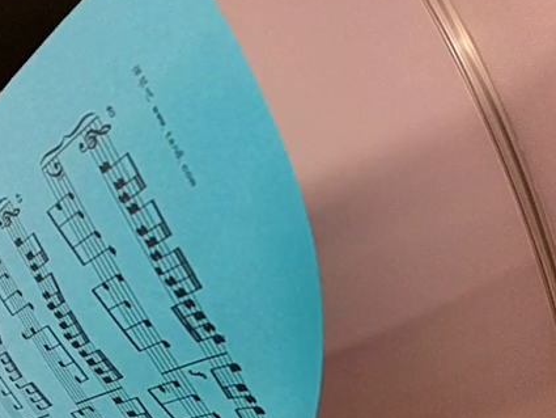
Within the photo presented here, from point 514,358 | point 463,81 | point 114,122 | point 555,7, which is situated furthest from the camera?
point 514,358

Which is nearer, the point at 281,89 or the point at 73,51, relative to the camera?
the point at 73,51

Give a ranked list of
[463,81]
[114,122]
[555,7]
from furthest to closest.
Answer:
[463,81] → [555,7] → [114,122]

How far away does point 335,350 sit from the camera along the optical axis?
704 mm

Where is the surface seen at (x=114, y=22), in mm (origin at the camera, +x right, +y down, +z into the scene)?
(-38, -44, 94)

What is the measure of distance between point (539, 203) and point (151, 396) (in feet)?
2.151

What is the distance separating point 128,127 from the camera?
9.6cm

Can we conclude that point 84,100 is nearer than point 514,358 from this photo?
Yes

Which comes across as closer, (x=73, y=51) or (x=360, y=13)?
(x=73, y=51)

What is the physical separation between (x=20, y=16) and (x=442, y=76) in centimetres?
283.2

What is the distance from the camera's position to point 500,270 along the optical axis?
0.645m

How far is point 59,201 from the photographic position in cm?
10.6

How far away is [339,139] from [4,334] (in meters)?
0.577

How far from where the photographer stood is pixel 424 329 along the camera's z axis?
2.221 ft

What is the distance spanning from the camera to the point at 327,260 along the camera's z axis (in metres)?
0.682

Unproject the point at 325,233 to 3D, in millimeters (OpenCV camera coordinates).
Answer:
(72, 38, 677)

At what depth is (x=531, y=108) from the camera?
1.625 ft

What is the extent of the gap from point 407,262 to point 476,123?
23.8cm

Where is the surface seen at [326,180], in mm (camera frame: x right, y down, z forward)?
(72, -43, 664)

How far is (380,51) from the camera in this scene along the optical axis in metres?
0.621

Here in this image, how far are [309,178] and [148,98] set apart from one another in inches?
22.80

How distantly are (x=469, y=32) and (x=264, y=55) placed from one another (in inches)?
11.97

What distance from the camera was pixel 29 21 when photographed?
8.207ft
